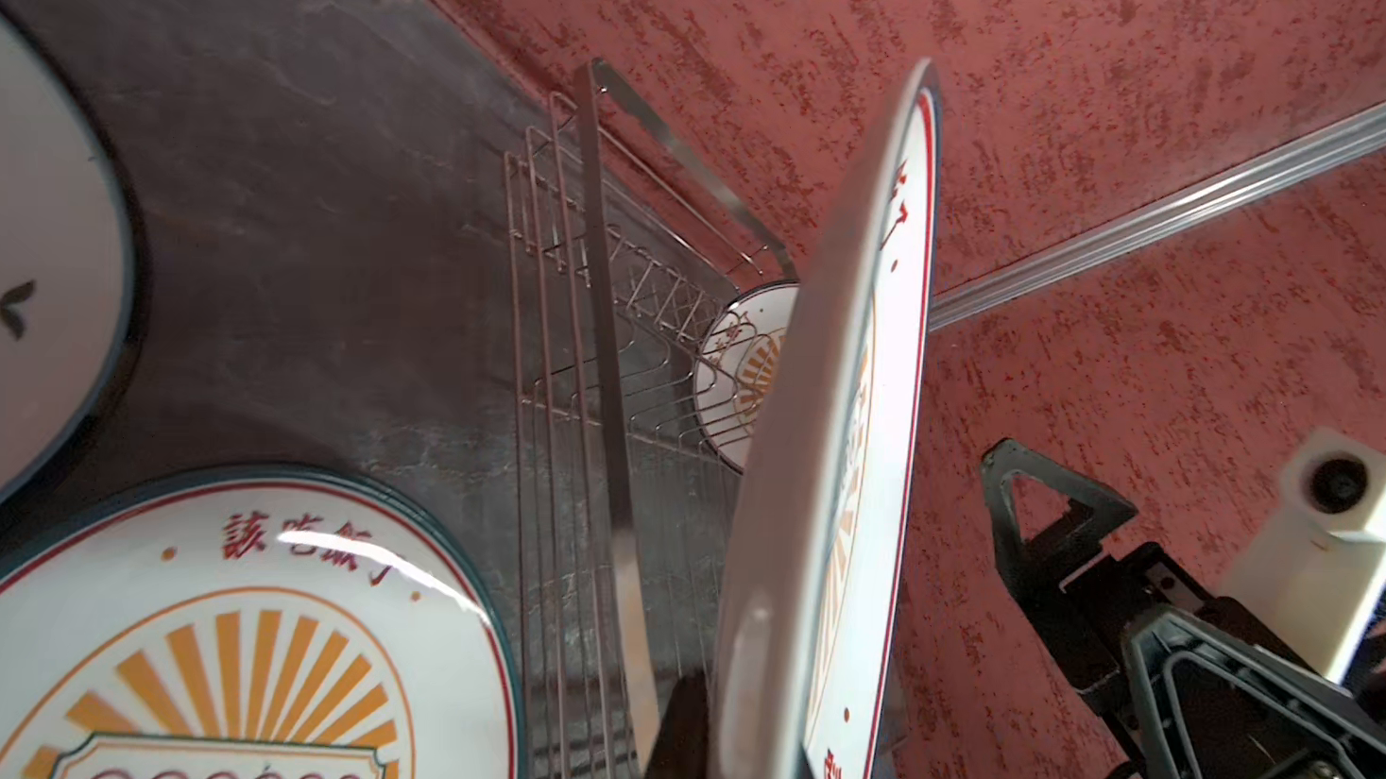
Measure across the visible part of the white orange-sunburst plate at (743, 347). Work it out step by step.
True span: about 14.5 cm
Opposite edges: (710, 443), (762, 286)
Apparent span = sqrt((762 - 710)^2 + (443 - 286)^2) = 165 px
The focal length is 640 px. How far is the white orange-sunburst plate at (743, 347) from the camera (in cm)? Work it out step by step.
Distance = focal length * true span / apparent span = 640 * 14.5 / 165 = 56.2 cm
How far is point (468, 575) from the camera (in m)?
0.288
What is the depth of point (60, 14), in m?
0.251
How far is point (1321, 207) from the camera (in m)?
0.759
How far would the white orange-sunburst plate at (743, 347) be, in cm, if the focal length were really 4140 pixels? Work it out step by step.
Distance = focal length * true span / apparent span = 4140 * 14.5 / 165 = 363.8 cm
